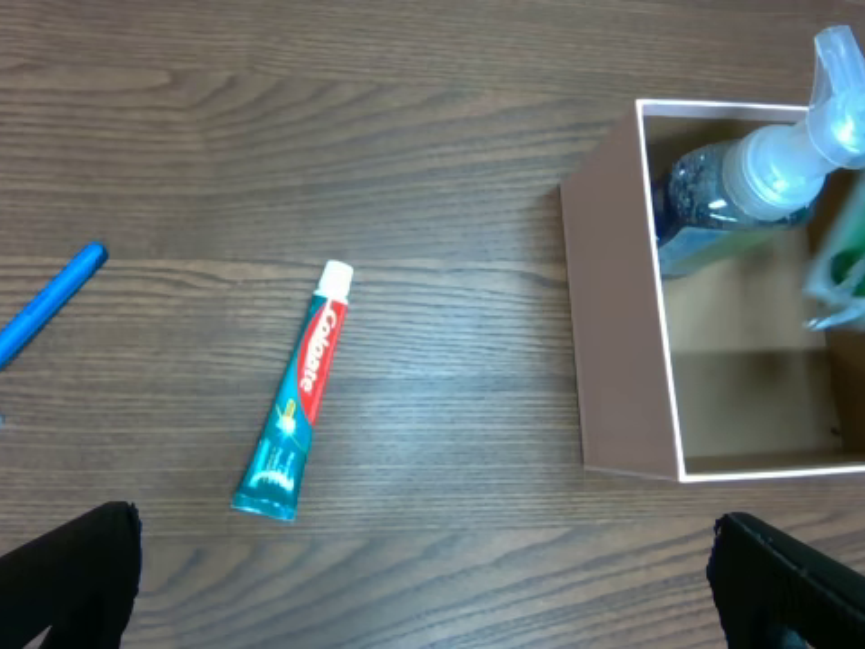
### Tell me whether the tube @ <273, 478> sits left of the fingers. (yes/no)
yes

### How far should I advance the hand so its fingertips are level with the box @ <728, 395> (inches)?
9.8 inches

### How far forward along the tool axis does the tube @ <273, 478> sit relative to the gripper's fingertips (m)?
0.176 meters

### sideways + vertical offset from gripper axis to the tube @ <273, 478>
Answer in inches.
left: 3.3 inches / down: 5.5 inches

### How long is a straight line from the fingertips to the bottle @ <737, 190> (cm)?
24.9 centimeters

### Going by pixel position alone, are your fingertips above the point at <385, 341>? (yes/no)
no

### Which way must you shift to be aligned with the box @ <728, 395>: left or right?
right

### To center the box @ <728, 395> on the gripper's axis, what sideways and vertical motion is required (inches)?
right: 7.7 inches / down: 5.3 inches

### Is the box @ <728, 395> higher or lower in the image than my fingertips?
higher

